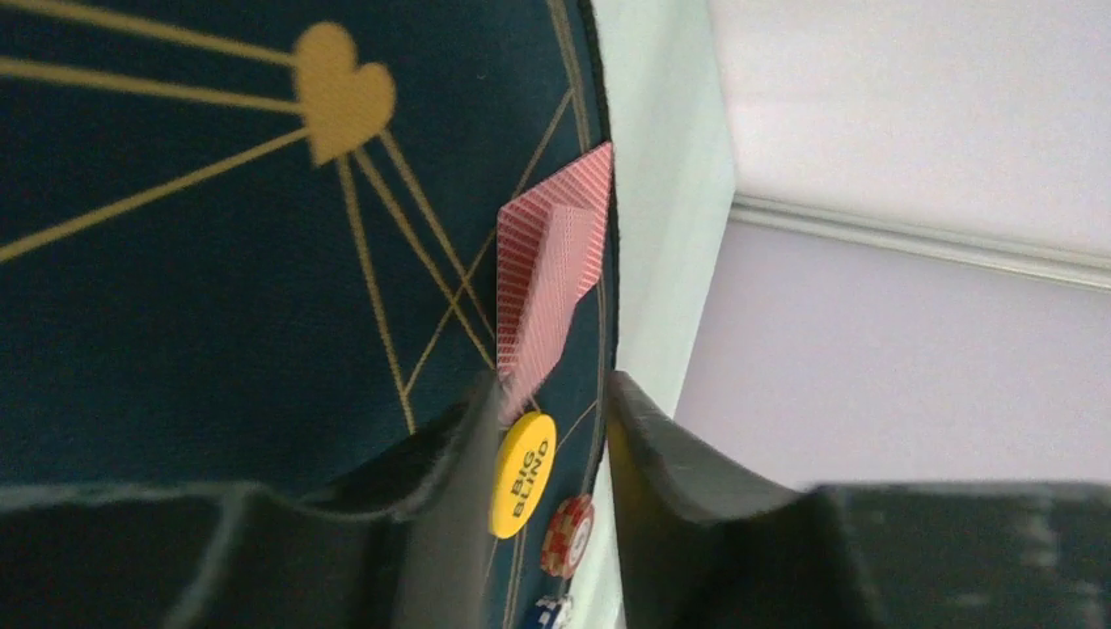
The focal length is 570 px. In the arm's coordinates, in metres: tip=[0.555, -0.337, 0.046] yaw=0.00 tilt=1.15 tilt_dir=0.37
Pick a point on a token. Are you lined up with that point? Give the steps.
Token: pixel (526, 455)
Spot straight below the gripper: (456, 354)
Offset right in the image ~ 0.030 m
Offset up in the image ~ -0.066 m
Image right, in the arm's axes = (cos(yaw), sin(yaw)) = (cos(0.00), sin(0.00)) = (1.000, 0.000)
Image up, in the arm's axes = (-sin(yaw), cos(yaw)) = (0.000, 1.000)
Move = offset right * image right + offset up * image up = 0.030 * (1.000, 0.000) + (-0.066) * (0.000, 1.000) = (0.030, -0.066) m
Target = tip + move = (0.555, -0.337) + (0.030, -0.066) = (0.585, -0.403) m
Distance to move = sqrt(0.030**2 + (-0.066)**2) = 0.072 m
Lined up (within 0.02 m)? 0.072 >= 0.02, so no
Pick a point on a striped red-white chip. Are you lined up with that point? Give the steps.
Striped red-white chip: pixel (573, 523)
Spot straight below the gripper: (456, 354)
Offset right in the image ~ 0.068 m
Offset up in the image ~ -0.146 m
Image right, in the arm's axes = (cos(yaw), sin(yaw)) = (cos(0.00), sin(0.00)) = (1.000, 0.000)
Image up, in the arm's axes = (-sin(yaw), cos(yaw)) = (0.000, 1.000)
Move = offset right * image right + offset up * image up = 0.068 * (1.000, 0.000) + (-0.146) * (0.000, 1.000) = (0.068, -0.146) m
Target = tip + move = (0.555, -0.337) + (0.068, -0.146) = (0.623, -0.483) m
Distance to move = sqrt(0.068**2 + (-0.146)**2) = 0.161 m
Lined up (within 0.02 m)? 0.161 >= 0.02, so no
